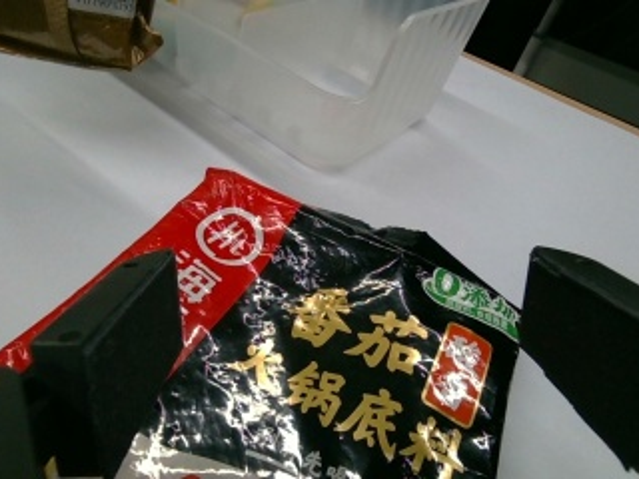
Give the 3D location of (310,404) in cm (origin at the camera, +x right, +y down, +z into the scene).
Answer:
(-0.3, 5.0, 13.3)

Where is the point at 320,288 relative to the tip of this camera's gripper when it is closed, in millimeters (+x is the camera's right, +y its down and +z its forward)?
(-7, 12, 48)

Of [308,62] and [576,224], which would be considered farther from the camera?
[308,62]

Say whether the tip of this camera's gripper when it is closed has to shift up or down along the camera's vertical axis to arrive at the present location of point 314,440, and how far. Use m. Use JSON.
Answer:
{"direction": "down", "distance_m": 0.052}

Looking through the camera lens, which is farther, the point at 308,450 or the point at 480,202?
the point at 480,202

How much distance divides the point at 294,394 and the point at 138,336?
72mm

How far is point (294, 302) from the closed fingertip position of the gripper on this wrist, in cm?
4.9

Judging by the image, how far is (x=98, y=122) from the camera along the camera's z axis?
251 millimetres

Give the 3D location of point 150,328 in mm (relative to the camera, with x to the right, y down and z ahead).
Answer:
(-31, 16, 78)

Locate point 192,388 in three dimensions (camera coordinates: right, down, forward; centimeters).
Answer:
(-3.8, 4.5, 13.0)

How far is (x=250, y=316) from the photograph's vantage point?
0.151 m

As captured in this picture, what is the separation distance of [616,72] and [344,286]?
1720 mm

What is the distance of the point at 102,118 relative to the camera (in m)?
0.254

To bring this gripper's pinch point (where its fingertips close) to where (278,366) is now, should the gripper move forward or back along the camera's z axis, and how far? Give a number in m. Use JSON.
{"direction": "forward", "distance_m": 0.028}

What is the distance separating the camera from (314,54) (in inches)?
13.85

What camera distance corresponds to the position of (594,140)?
1.172ft

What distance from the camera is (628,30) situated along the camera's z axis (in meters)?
1.564

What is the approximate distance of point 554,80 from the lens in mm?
1561

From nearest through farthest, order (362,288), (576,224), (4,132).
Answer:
(362,288) → (4,132) → (576,224)

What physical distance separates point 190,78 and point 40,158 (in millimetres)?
108

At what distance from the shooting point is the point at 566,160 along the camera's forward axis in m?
0.325

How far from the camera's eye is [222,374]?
135mm

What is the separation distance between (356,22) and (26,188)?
0.848 ft

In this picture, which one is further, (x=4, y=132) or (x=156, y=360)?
(x=4, y=132)

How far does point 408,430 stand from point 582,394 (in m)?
0.059

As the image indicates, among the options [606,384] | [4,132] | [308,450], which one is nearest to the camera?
[606,384]

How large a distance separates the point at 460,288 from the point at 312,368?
64 millimetres
